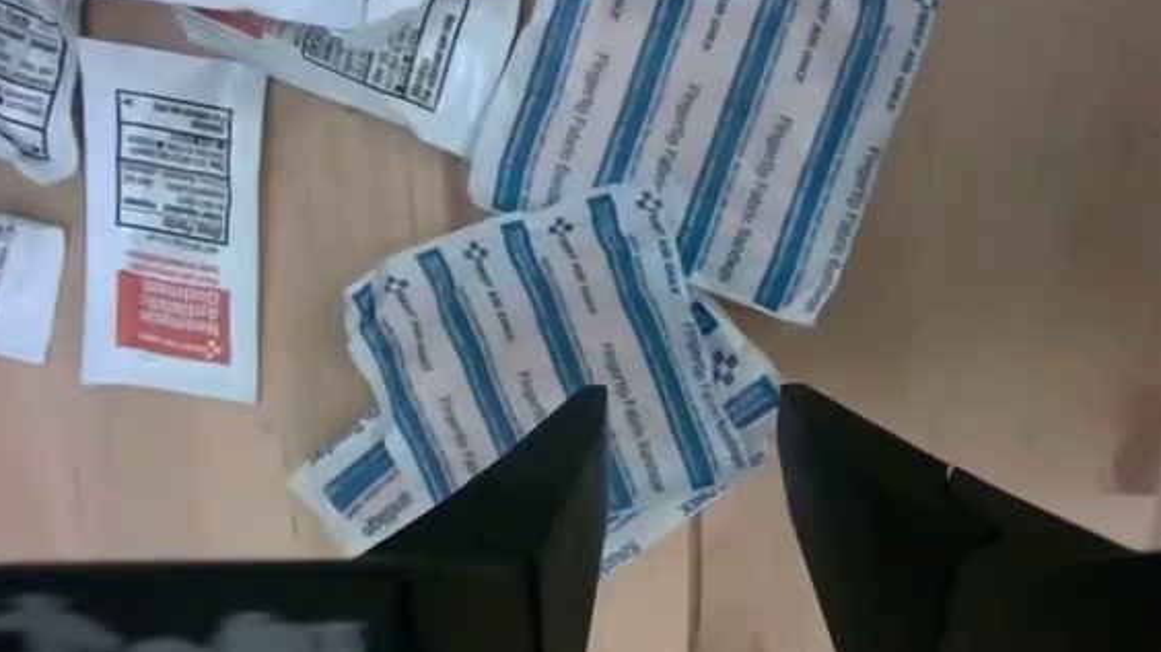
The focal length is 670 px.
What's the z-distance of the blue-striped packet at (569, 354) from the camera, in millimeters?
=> I'd say 119 millimeters.
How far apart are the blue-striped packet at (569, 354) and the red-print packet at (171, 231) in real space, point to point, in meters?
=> 0.075 meters or so.
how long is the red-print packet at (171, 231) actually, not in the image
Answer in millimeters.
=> It comes to about 61 millimeters.
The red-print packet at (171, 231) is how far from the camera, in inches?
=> Somewhere near 4.7 inches.
